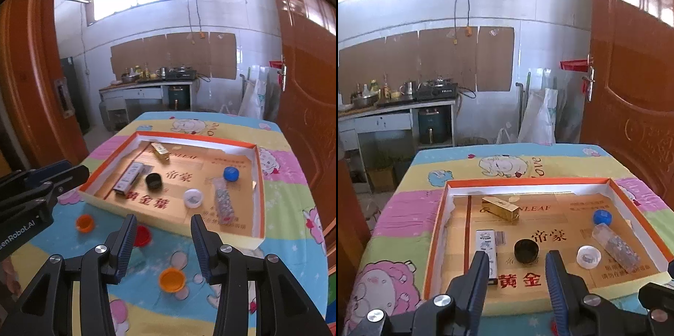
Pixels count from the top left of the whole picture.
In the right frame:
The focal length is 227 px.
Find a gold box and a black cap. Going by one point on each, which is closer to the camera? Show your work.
Gold box: at (500, 208), depth: about 33.1 cm
Black cap: at (525, 252), depth: about 26.8 cm
Comparison: 26.8 < 33.1
Closer to the camera: black cap
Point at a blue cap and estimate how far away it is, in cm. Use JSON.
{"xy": [602, 217], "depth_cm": 32.9}
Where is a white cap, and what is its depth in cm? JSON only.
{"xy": [588, 257], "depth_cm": 26.5}
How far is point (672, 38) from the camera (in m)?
0.46
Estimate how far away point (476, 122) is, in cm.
204.8
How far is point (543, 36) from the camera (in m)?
1.76
